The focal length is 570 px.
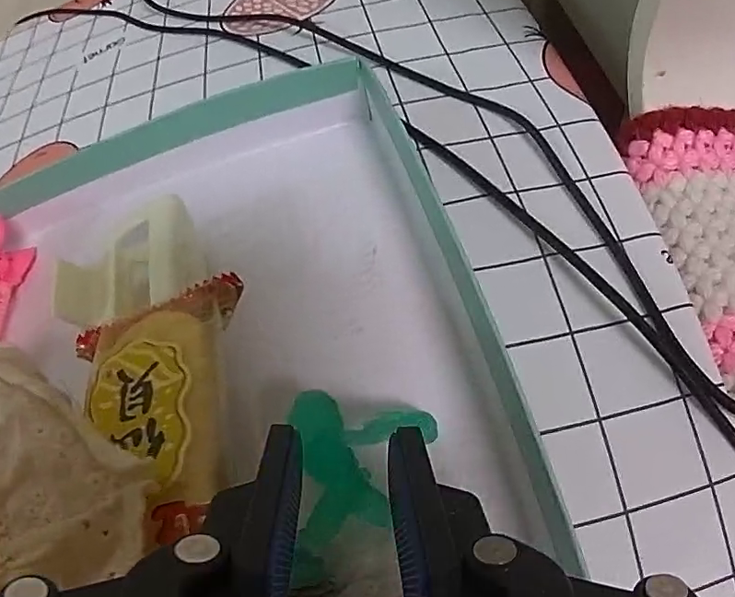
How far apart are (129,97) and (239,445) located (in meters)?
0.20

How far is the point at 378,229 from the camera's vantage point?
199 millimetres

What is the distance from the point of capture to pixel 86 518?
0.09m

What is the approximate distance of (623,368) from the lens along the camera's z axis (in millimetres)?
163

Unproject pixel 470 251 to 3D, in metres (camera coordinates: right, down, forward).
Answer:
(0.035, -0.016, 0.192)

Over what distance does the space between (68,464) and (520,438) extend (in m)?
0.10

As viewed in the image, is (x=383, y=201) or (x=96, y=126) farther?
(x=96, y=126)

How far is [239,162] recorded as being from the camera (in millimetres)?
224

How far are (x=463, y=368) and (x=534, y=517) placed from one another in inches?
1.96

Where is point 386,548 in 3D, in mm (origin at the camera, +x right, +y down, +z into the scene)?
(5, 57, 120)

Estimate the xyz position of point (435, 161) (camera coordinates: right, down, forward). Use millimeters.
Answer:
(26, -52, 213)

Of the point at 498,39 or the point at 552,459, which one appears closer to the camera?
the point at 552,459

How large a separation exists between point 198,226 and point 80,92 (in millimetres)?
152

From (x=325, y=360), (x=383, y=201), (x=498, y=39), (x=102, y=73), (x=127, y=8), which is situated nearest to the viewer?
(x=325, y=360)

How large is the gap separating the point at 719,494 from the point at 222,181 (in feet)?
0.69

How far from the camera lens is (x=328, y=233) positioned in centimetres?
20.0

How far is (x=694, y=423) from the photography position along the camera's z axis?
15.0 centimetres

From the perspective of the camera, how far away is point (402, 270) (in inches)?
7.45

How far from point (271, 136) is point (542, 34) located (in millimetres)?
141

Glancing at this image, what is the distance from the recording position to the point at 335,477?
129mm

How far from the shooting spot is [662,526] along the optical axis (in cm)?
13.8

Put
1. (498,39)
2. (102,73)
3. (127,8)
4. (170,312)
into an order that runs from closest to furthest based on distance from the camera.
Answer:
(170,312), (498,39), (102,73), (127,8)

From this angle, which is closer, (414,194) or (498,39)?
(414,194)
